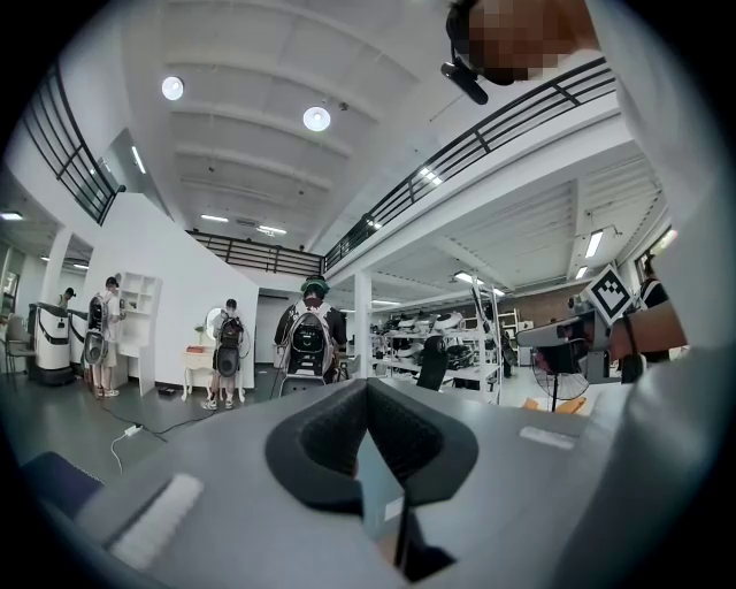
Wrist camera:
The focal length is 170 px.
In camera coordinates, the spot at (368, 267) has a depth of 3.2 m.
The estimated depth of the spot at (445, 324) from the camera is 1.9 m.
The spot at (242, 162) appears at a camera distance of 4.0 m.
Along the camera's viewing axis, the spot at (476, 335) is 1.5 m out.
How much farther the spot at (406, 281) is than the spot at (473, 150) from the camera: 3.0 m.
